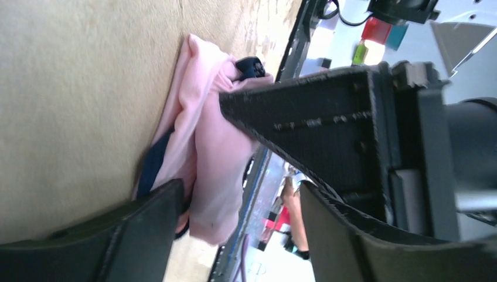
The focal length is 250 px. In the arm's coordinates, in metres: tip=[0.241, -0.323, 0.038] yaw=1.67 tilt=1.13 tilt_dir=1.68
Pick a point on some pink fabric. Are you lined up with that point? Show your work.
Pink fabric: pixel (209, 151)
Going straight down, the gripper lands at: (235, 182)
Gap right in the picture ~ -0.002 m
Gap up in the picture ~ 0.023 m
Picture right, in the arm's axes = (cos(yaw), sin(yaw)) = (cos(1.67), sin(1.67)) = (-0.099, 0.995)
Picture up, in the arm's axes = (-sin(yaw), cos(yaw)) = (-0.995, -0.099)
Move = gap right * picture right + gap up * picture up = -0.002 * (-0.099, 0.995) + 0.023 * (-0.995, -0.099) = (-0.023, -0.004) m
New position = tip + move = (0.241, -0.323) + (-0.023, -0.004) = (0.218, -0.327) m
Length of the move = sqrt((-0.023)**2 + (-0.004)**2) = 0.023 m
Lined up (within 0.02 m)? 0.023 >= 0.02, so no
